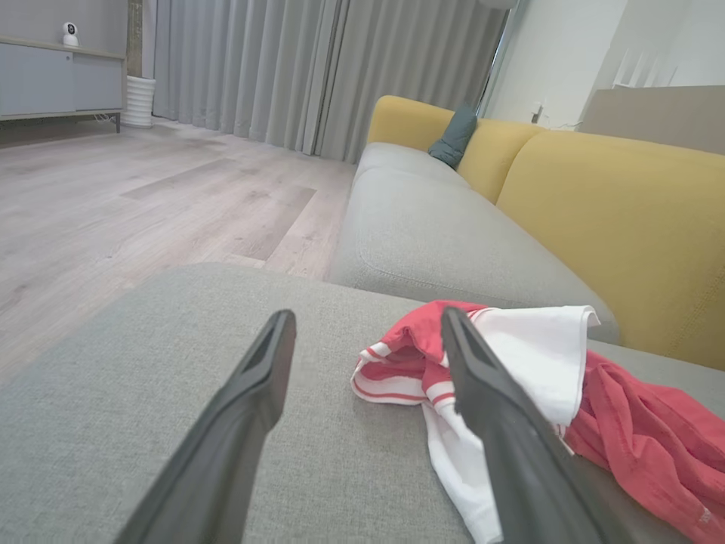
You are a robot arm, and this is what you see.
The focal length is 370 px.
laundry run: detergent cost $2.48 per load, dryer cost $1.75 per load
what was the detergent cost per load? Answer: Detergent cost $2.48 per load.
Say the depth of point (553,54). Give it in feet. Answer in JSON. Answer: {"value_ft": 7.1}
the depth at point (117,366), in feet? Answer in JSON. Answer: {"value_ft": 0.9}
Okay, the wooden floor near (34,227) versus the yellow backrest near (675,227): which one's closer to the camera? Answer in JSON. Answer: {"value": "yellow backrest"}
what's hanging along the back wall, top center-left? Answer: Those are long grey curtains.
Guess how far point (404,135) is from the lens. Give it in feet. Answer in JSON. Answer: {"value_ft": 9.1}
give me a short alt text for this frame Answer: Gripper over crumpled clothing on a grey sofa
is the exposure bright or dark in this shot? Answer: It's bright, with a slightly washed-out look.
